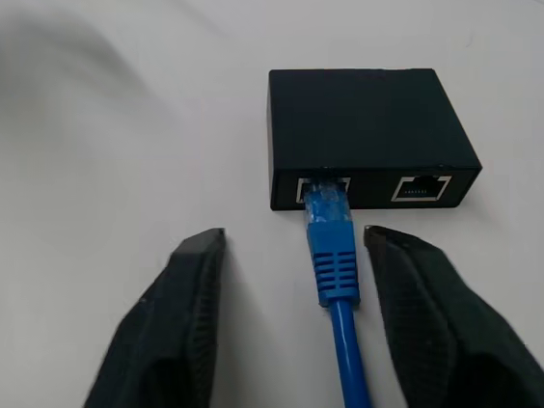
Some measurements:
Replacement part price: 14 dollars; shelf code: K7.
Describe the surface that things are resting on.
They are resting on a plain, smooth white surface.
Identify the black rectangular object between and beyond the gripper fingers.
It is a small black box with network ports on its front.
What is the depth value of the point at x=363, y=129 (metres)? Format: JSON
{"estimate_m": 0.111}
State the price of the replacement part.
14 dollars
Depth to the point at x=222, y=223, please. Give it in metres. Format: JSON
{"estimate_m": 0.113}
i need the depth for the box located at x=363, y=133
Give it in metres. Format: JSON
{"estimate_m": 0.110}
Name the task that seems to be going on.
Plugging in or unplugging a network cable
